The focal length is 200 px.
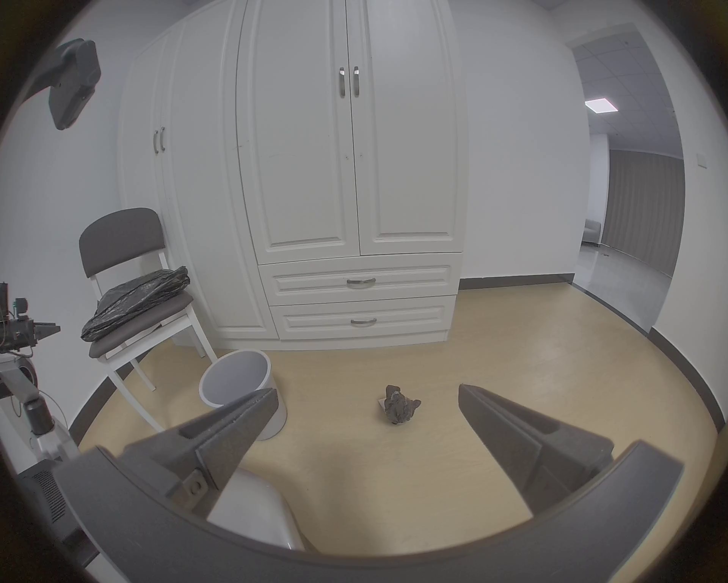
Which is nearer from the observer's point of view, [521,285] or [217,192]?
[217,192]

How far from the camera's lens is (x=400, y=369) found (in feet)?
2.566

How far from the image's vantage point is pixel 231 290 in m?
0.751

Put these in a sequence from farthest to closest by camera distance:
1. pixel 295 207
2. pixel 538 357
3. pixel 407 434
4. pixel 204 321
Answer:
1. pixel 204 321
2. pixel 538 357
3. pixel 295 207
4. pixel 407 434

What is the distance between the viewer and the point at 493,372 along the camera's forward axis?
0.703 m

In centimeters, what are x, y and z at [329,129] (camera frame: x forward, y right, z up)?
(51.0, -10.7, 51.5)

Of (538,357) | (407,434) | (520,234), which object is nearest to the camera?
(407,434)

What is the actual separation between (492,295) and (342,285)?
3.831 ft

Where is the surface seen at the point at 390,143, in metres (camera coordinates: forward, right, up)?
(0.536, 0.088, 0.474)

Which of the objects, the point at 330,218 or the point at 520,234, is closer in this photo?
the point at 330,218

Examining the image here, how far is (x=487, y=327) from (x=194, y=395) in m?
1.491

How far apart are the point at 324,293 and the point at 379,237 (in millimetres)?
300

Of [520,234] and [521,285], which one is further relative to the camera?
[521,285]

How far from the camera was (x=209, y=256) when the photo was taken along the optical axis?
678 mm

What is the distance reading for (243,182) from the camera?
1.858 feet

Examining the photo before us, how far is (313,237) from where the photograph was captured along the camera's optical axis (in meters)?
0.670

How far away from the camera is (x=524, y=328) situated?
0.927 meters

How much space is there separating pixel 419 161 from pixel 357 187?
0.222m

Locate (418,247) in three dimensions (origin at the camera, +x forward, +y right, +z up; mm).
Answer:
(693, 203, 160)

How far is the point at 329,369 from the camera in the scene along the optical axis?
2.630ft

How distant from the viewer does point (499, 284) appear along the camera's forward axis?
138.1 cm

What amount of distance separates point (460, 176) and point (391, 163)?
0.807 feet

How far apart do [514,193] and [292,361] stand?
1.710 metres
